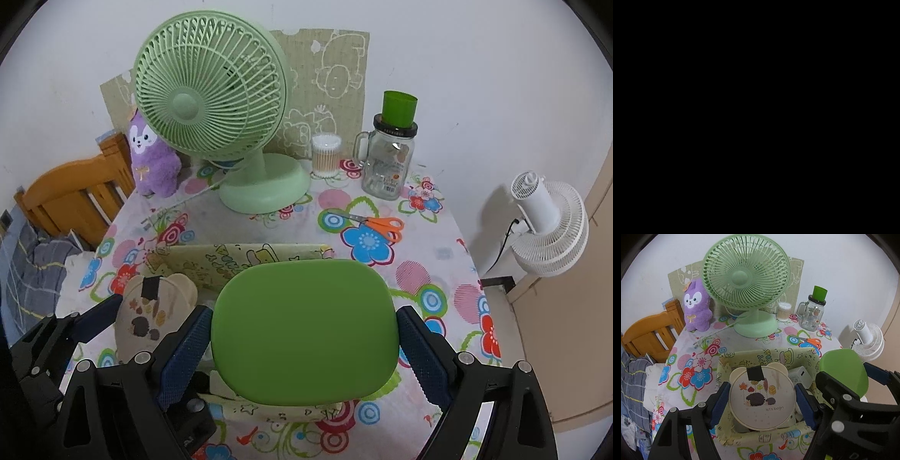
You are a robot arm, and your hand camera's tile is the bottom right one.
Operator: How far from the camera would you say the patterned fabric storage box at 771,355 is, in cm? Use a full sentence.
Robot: The depth of the patterned fabric storage box at 771,355 is 20.9 centimeters.
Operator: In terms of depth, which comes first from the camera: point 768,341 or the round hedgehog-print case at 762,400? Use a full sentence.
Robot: From the camera's viewpoint, the closer of point 768,341 and the round hedgehog-print case at 762,400 is the round hedgehog-print case at 762,400.
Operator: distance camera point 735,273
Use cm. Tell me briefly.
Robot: Along the camera's viewing axis, point 735,273 is 16.7 centimeters out.
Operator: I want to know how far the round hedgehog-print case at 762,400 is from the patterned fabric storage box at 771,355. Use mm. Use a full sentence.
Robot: Measured point to point, the round hedgehog-print case at 762,400 and the patterned fabric storage box at 771,355 are 116 millimeters apart.
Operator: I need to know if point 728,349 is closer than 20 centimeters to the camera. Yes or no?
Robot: no
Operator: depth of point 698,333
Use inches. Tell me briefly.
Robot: The distance from the camera to point 698,333 is 15.1 inches.
